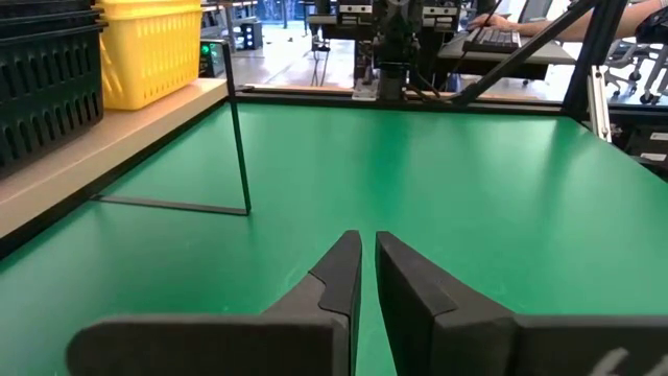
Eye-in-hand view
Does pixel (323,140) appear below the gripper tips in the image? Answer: No.
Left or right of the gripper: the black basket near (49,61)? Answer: Left.
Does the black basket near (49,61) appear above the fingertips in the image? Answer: Yes.
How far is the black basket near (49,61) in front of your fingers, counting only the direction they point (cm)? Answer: 7.6 centimetres.
